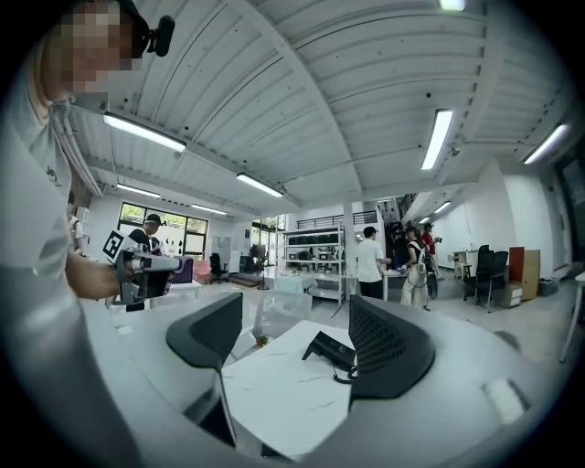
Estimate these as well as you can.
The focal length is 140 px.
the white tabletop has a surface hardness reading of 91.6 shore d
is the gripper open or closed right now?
it's open
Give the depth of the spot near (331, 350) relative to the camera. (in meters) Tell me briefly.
Estimated at 0.43 m.
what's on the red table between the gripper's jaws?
the table is white, with a black object on it
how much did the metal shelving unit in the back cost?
i can't tell its price from a photo.
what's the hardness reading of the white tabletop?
it's 91.6 shore d.
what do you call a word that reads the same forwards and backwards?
it's called a palindrome.
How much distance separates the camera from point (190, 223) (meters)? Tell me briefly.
Estimated at 5.03 m.
